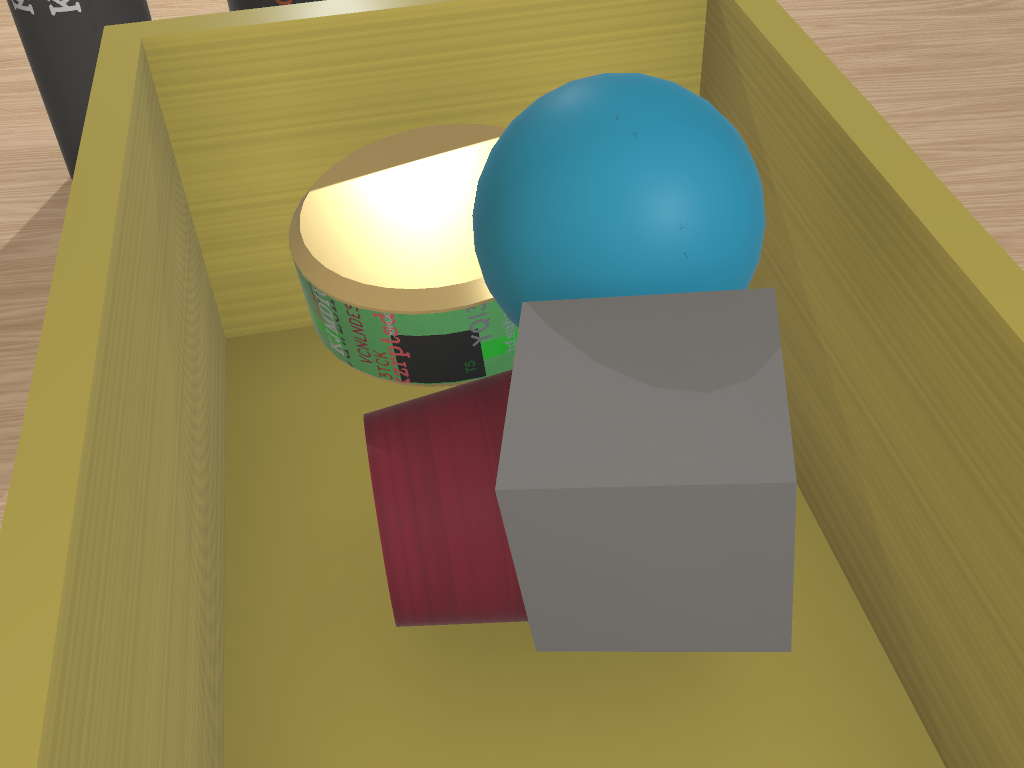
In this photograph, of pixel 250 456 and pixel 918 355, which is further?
pixel 250 456

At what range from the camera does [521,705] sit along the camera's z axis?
0.286m

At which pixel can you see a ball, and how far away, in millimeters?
(617,196), 219 millimeters

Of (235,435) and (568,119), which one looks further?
(235,435)

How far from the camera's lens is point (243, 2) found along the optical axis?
0.395 m

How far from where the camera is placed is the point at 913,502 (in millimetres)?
264

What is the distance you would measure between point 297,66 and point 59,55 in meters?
0.155

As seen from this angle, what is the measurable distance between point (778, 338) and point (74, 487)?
0.129 m

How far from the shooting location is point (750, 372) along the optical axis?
197mm

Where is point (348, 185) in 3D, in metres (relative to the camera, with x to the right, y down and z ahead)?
(-0.047, -0.057, 0.311)

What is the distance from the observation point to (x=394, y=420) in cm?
27.1

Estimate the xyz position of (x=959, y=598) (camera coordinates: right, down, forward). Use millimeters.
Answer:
(102, 49, 249)

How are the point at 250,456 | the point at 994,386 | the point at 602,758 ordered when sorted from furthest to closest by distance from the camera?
the point at 250,456, the point at 602,758, the point at 994,386

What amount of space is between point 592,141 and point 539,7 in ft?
0.455

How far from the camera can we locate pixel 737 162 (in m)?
0.230

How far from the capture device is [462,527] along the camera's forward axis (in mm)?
256

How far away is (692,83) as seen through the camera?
1.216 feet
